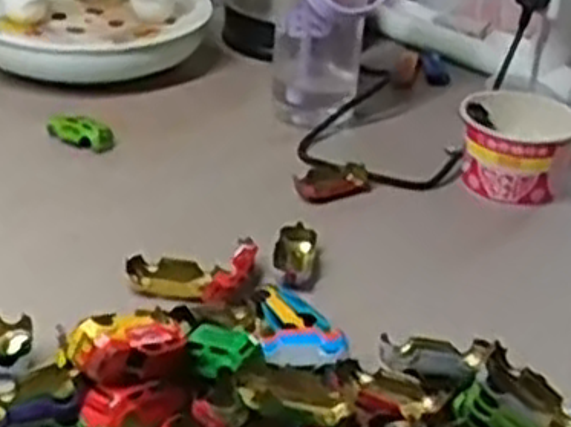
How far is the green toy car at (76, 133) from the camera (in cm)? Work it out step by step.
Edge pixels: (46, 123), (115, 141)
True span ≈ 6.1 cm
Span in the image = √((115 - 46)² + (141 - 123)²) = 71 px
Focal length ≈ 1020 px
Distance from the camera = focal length × true span / span in the image = 1020 × 6.1 / 71 = 87.6 cm
